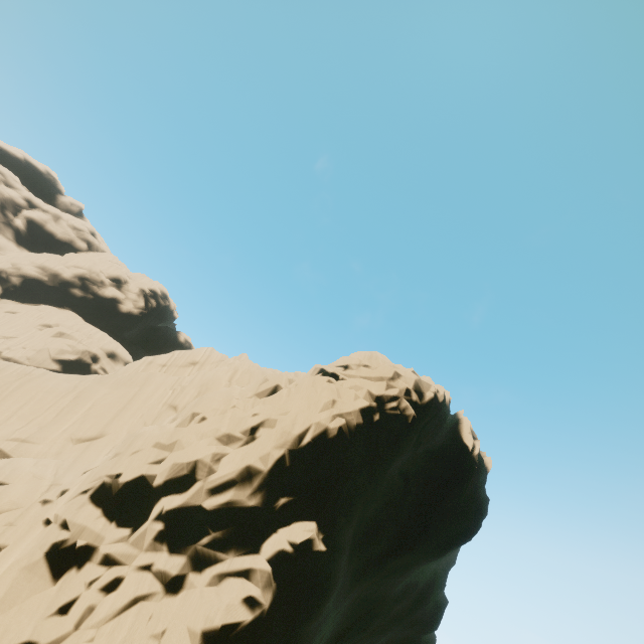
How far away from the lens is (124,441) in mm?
16391

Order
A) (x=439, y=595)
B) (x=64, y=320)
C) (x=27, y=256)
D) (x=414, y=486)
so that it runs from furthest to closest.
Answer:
1. (x=27, y=256)
2. (x=64, y=320)
3. (x=439, y=595)
4. (x=414, y=486)

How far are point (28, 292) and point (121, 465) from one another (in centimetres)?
8242

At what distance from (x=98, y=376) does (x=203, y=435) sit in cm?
2238

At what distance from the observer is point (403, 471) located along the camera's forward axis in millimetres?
19391

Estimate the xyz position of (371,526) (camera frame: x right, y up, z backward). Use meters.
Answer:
(2.47, -10.18, -16.00)

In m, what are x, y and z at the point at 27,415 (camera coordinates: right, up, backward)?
(-19.91, -6.30, -21.78)

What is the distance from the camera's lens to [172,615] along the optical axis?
11.3 m

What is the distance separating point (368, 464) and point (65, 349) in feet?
227

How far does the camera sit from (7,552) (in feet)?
40.2

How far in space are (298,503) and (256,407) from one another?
15.6 ft

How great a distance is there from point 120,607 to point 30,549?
4.38 m

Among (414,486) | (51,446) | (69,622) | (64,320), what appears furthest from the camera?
(64,320)

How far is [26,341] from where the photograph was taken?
194ft

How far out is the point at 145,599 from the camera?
1170cm

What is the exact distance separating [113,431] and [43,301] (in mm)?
73373

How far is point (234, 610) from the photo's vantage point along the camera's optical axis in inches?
432

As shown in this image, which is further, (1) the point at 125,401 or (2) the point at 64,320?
(2) the point at 64,320

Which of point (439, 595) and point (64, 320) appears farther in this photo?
point (64, 320)

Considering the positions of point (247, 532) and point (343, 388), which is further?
point (343, 388)

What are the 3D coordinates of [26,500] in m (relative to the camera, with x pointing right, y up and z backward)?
(-13.23, -8.00, -14.43)

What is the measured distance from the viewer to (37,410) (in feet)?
73.8

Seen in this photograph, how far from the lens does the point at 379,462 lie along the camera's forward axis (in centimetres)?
1608
